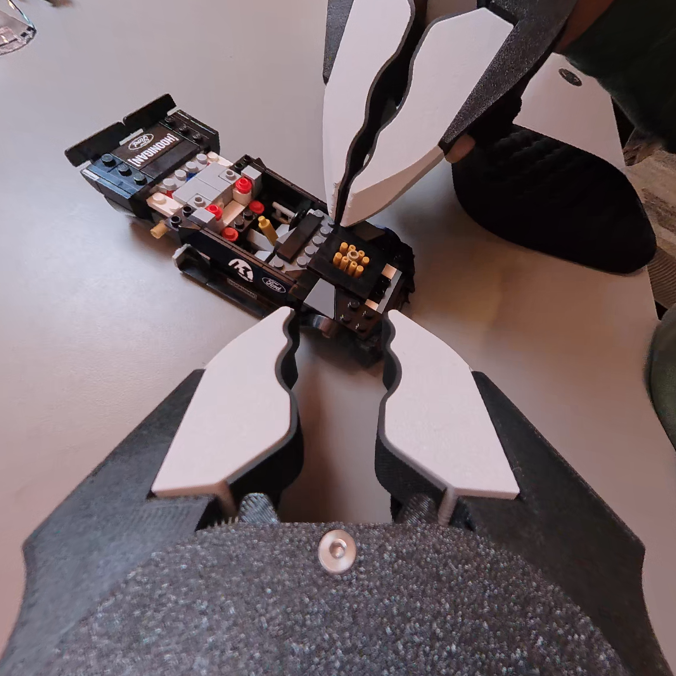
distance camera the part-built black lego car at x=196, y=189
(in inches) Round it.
6 inches
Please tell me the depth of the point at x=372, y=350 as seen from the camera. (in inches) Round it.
6 inches
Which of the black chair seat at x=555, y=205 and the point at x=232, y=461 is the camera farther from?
The black chair seat at x=555, y=205
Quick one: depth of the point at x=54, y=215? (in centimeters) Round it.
16 centimeters
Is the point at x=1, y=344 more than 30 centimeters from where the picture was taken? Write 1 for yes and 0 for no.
0
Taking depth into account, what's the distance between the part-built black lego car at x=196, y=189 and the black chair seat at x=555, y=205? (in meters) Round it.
0.25 meters
